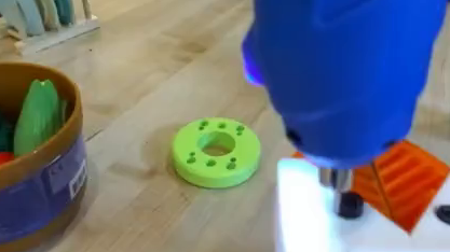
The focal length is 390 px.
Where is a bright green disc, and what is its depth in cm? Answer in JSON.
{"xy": [216, 150], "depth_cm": 40.5}
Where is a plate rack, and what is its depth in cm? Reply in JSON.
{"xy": [57, 37], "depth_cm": 55.2}
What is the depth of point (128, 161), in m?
0.386
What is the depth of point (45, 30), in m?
0.543
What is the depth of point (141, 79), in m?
0.505
